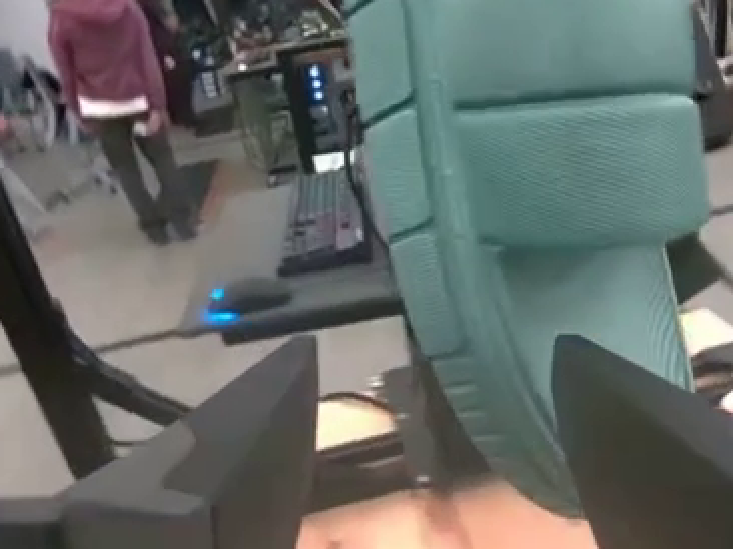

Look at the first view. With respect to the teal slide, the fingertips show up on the left side of the frame.
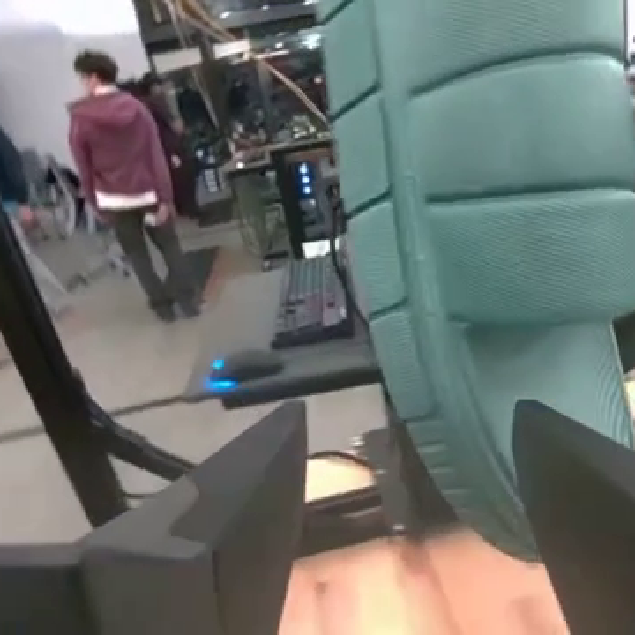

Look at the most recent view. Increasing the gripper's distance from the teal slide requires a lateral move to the left.
